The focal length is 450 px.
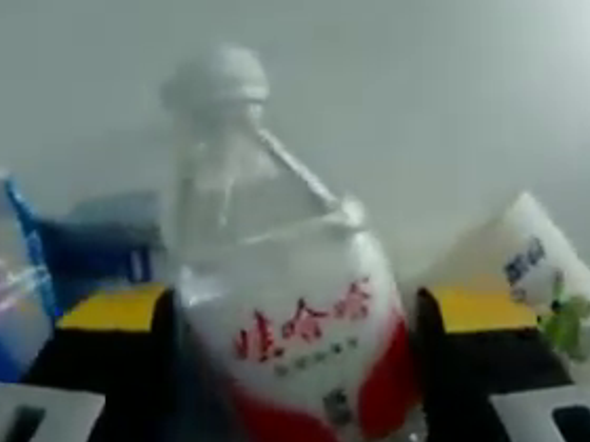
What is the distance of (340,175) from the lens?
16.8 centimetres

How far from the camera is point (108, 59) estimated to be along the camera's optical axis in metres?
0.15

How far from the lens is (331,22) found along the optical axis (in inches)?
7.12

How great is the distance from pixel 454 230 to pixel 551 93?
0.11 m

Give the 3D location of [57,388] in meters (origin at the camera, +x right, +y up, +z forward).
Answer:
(-0.044, -0.035, 0.073)

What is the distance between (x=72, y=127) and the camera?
0.14 m

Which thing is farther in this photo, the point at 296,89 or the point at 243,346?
the point at 296,89

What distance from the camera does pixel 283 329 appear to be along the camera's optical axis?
0.10m

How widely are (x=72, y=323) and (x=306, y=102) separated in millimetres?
119

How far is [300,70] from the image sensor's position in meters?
0.17

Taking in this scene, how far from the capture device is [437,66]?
0.634 ft

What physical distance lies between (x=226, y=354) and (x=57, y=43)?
13.0 centimetres

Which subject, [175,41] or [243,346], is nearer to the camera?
[243,346]

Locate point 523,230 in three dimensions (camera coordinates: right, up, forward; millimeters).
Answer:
(71, -6, 128)

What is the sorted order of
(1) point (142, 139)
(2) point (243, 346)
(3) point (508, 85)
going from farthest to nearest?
(3) point (508, 85)
(1) point (142, 139)
(2) point (243, 346)

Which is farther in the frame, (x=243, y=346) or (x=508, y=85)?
(x=508, y=85)

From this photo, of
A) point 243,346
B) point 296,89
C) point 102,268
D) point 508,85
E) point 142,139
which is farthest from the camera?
point 508,85

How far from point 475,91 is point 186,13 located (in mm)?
138

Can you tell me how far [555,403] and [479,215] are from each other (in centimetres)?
12.8

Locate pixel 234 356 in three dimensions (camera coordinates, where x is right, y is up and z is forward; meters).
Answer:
(-0.013, -0.032, 0.099)

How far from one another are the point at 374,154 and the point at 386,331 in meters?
0.09

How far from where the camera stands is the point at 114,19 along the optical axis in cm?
15.2

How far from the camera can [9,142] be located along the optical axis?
0.13 meters
